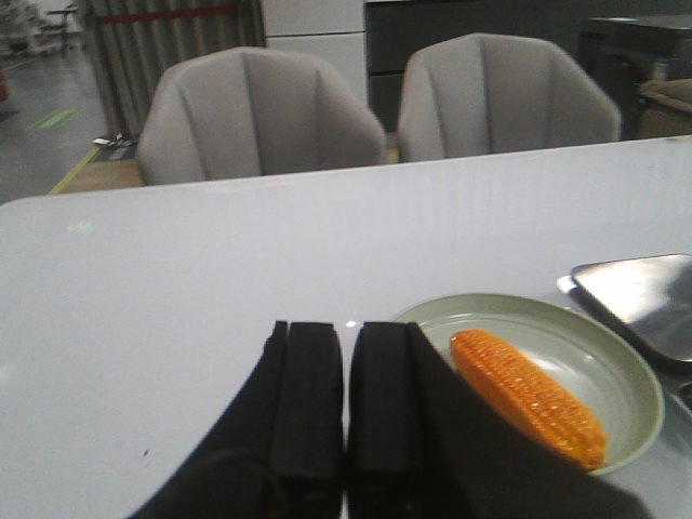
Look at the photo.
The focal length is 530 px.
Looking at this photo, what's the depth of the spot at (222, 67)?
about 110.8 cm
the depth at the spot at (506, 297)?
about 47.2 cm
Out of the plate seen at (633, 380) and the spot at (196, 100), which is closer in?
the plate seen at (633, 380)
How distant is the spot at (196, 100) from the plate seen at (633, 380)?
about 94.2 cm
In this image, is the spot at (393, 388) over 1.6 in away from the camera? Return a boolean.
true
